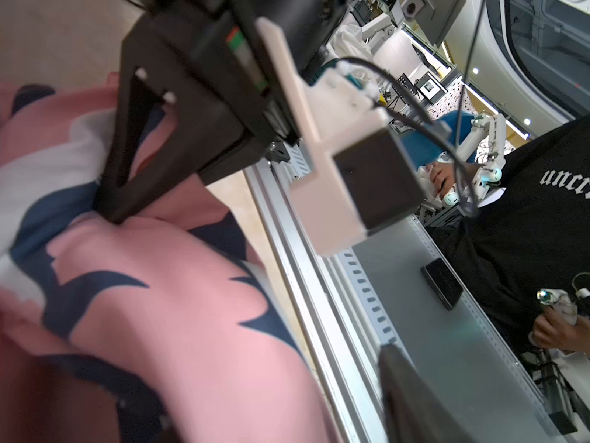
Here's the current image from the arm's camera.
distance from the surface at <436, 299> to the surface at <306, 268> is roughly 31 cm
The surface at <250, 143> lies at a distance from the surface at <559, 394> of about 73 cm.
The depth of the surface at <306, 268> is 24 cm.
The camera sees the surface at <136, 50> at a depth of 11 cm.
